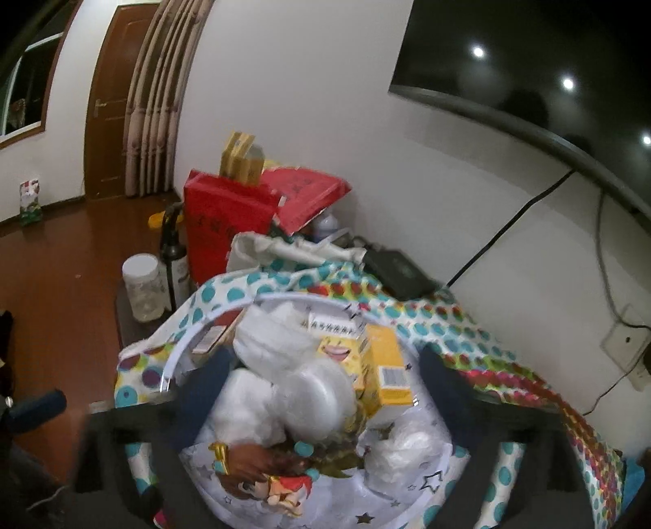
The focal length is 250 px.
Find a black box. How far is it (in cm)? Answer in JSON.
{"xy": [401, 273], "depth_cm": 40.3}
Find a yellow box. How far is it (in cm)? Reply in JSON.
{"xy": [387, 366], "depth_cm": 19.5}
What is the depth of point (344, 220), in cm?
56.8
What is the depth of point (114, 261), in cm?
113.3
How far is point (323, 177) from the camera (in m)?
0.523
